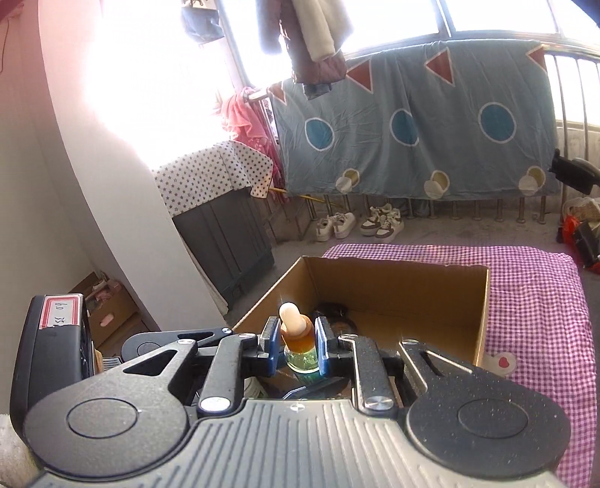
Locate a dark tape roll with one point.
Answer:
[334, 314]

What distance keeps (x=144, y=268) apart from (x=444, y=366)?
1.037 m

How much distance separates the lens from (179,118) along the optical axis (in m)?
1.523

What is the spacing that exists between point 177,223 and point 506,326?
3.718ft

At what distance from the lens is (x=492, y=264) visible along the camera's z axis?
433 mm

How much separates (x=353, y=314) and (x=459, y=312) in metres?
0.178

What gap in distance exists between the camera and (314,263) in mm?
456

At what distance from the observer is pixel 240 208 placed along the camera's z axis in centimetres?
134.7

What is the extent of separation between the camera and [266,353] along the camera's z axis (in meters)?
0.096

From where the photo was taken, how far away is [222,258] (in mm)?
1300

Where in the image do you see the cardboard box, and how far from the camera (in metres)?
(394, 289), 0.390 metres

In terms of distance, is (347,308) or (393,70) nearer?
(347,308)

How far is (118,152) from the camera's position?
78.9 cm

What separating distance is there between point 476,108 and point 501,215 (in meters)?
0.620

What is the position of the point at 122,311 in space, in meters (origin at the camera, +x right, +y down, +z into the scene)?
(-0.685, 0.214, 0.929)

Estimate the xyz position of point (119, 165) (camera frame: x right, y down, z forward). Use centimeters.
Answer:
(-62.2, -31.5, 79.7)

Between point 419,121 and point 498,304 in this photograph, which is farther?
point 419,121

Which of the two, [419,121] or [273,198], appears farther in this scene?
[273,198]

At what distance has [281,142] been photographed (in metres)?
1.750
